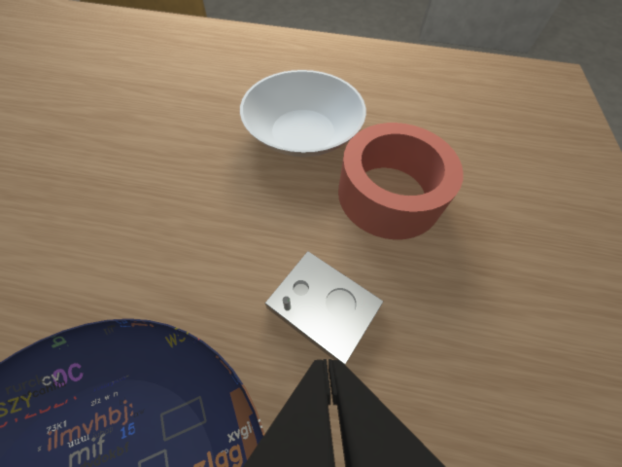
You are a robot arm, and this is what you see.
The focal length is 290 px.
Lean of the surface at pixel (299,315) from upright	90 degrees
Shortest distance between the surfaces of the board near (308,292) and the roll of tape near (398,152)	0.056 m
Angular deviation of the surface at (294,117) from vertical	90 degrees
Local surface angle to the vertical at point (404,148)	0 degrees
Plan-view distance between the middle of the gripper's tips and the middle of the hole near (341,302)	0.057 m
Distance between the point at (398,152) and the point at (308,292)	0.176 m
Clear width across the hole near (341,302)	0.025 m
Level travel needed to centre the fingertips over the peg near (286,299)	0.055 m
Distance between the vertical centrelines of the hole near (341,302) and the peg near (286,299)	0.043 m
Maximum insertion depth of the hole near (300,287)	0.009 m
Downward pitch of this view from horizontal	60 degrees
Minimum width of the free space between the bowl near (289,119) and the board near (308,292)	0.100 m
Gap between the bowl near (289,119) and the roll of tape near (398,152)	0.007 m
